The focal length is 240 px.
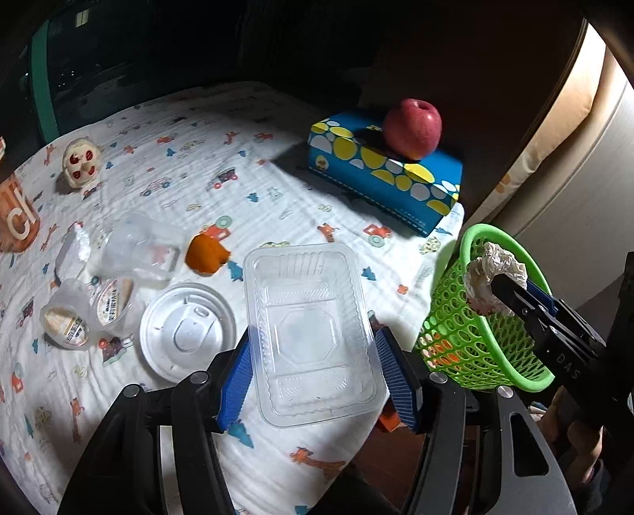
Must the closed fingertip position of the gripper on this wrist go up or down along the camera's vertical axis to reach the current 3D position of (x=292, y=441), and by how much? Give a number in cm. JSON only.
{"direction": "down", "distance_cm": 11.1}

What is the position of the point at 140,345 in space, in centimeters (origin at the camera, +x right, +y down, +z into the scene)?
(-17.1, 7.4, 18.4)

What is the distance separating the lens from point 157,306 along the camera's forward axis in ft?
0.683

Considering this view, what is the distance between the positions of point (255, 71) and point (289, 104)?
0.260 metres

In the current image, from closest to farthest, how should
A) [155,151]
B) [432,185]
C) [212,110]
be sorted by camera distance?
[432,185] < [155,151] < [212,110]

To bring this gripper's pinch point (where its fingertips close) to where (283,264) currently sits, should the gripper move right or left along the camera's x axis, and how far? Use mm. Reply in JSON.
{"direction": "left", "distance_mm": 19}

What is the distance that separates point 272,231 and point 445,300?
0.247m

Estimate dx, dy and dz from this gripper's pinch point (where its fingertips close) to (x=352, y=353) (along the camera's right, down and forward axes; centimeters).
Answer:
(2.1, 1.4, 0.3)

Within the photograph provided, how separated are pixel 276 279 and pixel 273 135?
0.384m

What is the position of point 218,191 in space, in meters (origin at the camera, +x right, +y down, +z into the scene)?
(-0.136, -0.108, 0.309)

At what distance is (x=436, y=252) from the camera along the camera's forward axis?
315mm

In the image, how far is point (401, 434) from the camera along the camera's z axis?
0.683 m

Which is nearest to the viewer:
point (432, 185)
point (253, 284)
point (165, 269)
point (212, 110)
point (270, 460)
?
point (253, 284)

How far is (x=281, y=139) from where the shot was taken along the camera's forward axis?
1.355 ft

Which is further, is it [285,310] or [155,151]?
[155,151]

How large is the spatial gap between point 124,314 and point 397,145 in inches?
14.04

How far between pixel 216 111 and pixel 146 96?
0.757ft

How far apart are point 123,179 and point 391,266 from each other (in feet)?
1.415

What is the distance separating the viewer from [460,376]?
0.911 ft

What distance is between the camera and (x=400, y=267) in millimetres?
290

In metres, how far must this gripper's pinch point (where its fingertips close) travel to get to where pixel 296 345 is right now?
0.013

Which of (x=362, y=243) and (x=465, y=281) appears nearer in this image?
(x=465, y=281)

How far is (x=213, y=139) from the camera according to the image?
0.380m

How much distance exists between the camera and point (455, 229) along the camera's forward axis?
0.349 m

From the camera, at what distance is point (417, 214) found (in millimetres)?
318

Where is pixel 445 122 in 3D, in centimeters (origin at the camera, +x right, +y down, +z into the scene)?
(22.3, -25.3, 32.1)

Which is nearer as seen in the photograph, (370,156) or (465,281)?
(465,281)
